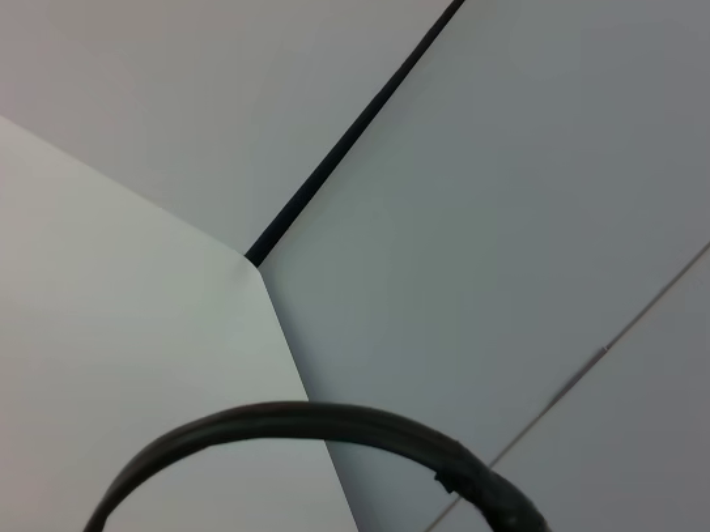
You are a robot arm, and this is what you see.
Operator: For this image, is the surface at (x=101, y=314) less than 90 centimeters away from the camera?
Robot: yes
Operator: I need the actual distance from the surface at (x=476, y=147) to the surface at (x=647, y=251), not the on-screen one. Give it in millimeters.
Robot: 194 millimeters
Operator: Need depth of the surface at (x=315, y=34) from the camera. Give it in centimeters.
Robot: 69.6 centimeters
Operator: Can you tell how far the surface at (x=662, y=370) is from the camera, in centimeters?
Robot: 43.3 centimeters
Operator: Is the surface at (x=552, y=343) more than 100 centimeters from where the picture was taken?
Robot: no
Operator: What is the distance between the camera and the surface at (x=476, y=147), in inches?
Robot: 24.8 inches
